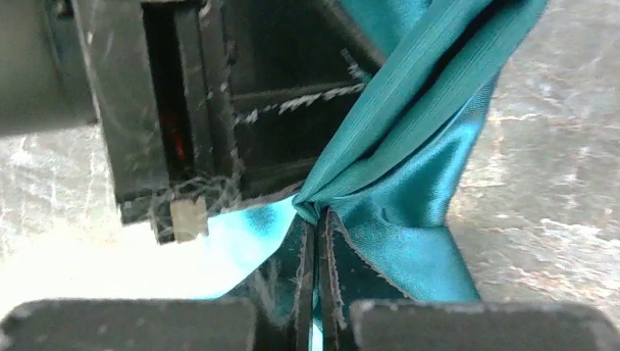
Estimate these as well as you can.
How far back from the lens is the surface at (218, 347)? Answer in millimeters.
Approximately 32 mm
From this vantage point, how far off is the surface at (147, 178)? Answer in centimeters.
Approximately 8.5 cm
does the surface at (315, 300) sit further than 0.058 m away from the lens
Yep
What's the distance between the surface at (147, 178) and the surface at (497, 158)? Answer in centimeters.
Approximately 12.6 cm
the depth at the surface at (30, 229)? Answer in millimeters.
Approximately 206 mm
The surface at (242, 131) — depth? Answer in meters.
Approximately 0.113 m
